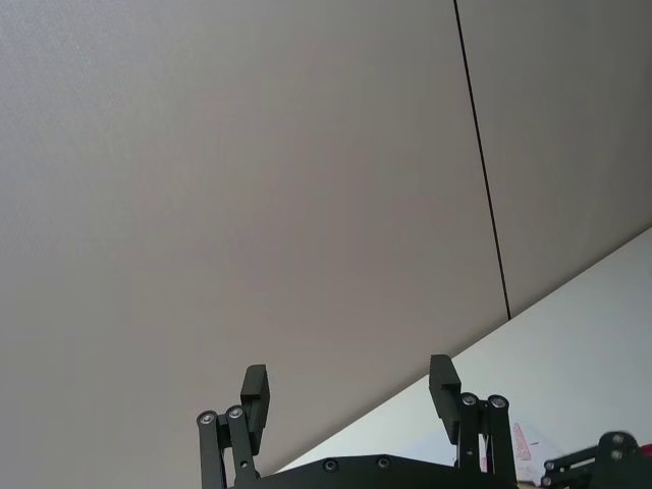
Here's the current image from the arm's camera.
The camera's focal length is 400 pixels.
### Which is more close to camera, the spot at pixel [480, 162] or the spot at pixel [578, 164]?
the spot at pixel [480, 162]

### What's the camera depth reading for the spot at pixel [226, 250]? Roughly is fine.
about 37 cm

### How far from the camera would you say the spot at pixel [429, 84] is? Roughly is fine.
about 44 cm

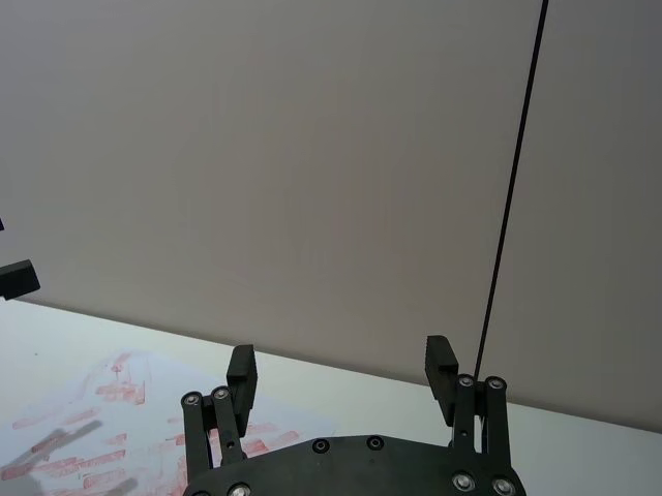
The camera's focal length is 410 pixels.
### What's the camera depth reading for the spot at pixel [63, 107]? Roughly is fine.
about 50 cm

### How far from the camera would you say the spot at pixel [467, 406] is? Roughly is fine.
about 14 cm

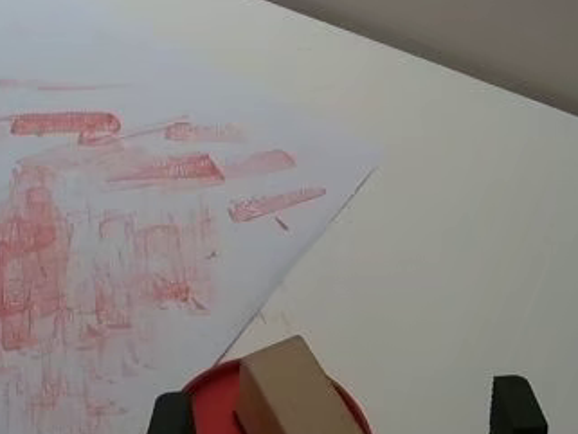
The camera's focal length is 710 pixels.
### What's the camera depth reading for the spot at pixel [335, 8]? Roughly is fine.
about 39 cm

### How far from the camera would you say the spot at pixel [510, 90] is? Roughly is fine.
about 38 cm

